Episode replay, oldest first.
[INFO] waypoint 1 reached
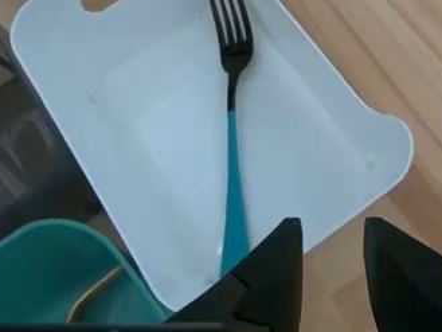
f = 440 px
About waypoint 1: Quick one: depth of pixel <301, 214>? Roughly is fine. 274 millimetres
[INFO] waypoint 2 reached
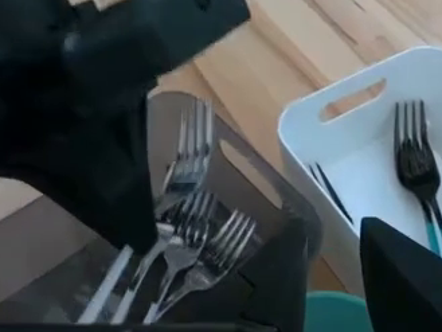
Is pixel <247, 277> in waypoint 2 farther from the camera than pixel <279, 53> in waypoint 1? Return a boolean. false
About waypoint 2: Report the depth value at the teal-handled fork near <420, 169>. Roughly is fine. 290 millimetres
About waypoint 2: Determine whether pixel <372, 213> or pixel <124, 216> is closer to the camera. pixel <124, 216>
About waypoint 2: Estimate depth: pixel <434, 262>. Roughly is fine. 75 millimetres
